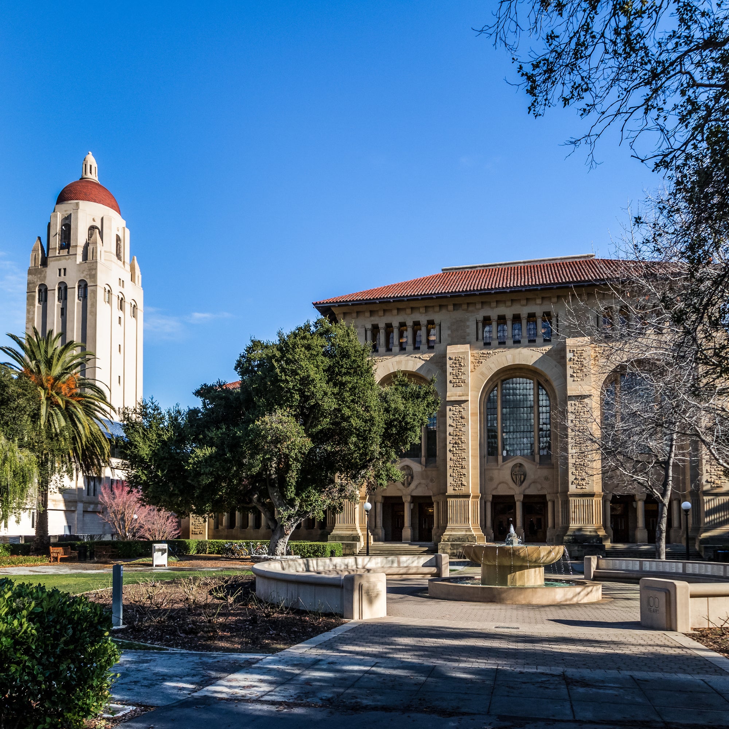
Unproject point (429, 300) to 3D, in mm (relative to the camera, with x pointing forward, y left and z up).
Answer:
(44438, -4131, 4061)

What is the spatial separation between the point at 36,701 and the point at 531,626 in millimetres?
9704

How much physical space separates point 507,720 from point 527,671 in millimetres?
2331

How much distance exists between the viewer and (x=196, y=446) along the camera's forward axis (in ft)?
103

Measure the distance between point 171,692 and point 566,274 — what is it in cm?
3973

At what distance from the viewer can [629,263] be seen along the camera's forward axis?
26.2m

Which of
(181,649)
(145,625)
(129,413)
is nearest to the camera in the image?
(181,649)

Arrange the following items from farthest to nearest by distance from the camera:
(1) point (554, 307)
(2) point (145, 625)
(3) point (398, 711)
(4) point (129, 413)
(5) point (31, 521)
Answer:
(5) point (31, 521)
(1) point (554, 307)
(4) point (129, 413)
(2) point (145, 625)
(3) point (398, 711)

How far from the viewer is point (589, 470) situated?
132 feet

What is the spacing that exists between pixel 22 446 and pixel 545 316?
3015cm

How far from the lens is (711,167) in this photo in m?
9.05

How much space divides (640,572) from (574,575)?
13.9 feet

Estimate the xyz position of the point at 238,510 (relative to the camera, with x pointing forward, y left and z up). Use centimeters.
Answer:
(3531, 639, -743)

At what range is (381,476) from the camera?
3319 centimetres

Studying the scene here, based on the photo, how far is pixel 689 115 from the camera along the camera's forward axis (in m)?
9.07

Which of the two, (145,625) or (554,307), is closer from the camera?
(145,625)

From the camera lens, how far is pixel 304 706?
24.4 ft

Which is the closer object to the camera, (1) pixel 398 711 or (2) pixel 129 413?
(1) pixel 398 711

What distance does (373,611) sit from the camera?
1359cm

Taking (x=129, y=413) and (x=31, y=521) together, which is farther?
(x=31, y=521)

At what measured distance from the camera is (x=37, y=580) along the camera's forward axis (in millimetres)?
23469

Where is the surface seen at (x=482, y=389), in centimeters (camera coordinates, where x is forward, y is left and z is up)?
(4353, -738, -154)

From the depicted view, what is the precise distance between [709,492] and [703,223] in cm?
3185
